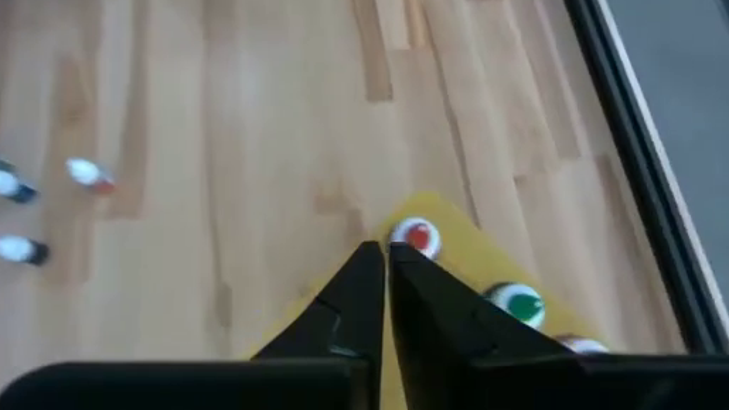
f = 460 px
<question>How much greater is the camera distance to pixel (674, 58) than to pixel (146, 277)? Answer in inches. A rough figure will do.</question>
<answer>Around 44 inches.</answer>
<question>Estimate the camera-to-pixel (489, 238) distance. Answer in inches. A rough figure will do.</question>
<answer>Around 15 inches.</answer>
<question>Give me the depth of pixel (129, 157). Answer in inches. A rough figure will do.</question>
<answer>Around 15 inches.</answer>
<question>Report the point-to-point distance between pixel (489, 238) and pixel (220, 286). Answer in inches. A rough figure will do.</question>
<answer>Around 9 inches.</answer>
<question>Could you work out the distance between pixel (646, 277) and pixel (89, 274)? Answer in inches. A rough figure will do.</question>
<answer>Around 17 inches.</answer>
